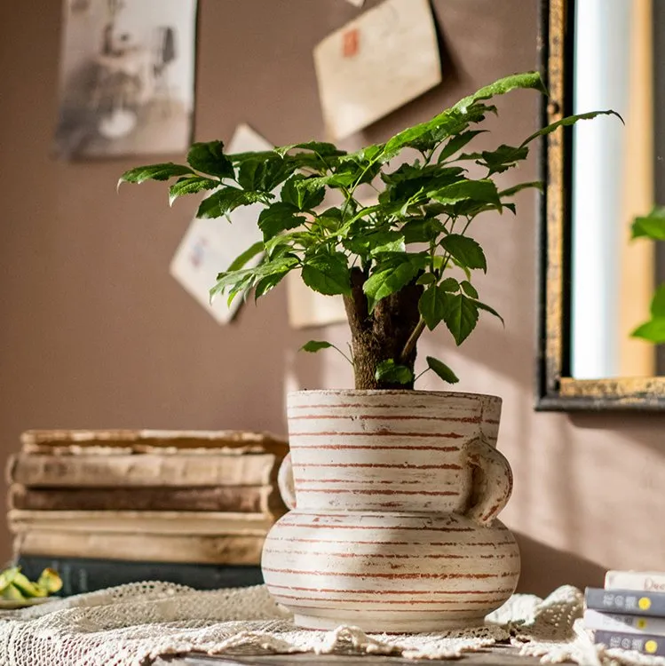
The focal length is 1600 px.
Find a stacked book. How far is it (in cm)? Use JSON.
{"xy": [143, 507], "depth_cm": 129.8}
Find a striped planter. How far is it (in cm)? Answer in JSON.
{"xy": [391, 511], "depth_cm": 103.2}
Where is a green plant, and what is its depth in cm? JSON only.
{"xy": [376, 239], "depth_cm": 101.4}
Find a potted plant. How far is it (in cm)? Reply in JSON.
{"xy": [383, 432], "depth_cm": 103.2}
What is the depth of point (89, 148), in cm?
157.4
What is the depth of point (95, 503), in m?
1.311
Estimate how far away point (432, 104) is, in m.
1.349
